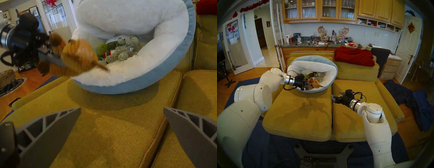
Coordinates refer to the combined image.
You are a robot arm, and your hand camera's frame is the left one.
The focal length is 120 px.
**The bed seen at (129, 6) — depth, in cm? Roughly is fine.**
29 cm

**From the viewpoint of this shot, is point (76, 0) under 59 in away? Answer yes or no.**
no

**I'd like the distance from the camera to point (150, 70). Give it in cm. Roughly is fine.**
28 cm

